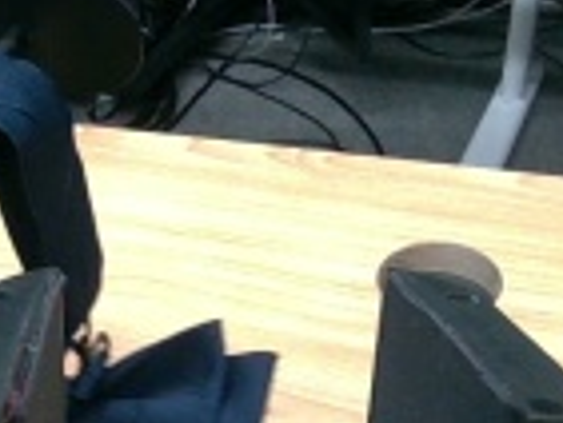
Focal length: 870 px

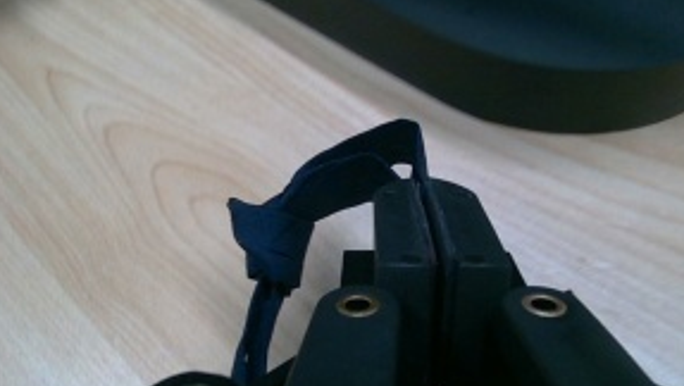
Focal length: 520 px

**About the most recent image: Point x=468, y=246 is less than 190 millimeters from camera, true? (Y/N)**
Y

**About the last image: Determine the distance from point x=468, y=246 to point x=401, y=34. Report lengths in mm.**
108 millimeters

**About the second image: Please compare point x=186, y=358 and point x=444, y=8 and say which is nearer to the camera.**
Point x=186, y=358

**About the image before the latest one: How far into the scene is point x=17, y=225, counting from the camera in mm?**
159 millimeters

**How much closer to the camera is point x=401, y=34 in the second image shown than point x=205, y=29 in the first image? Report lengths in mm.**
1707 millimeters

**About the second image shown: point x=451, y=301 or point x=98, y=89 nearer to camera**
Point x=451, y=301

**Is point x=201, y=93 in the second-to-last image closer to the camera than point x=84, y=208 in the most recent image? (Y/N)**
N

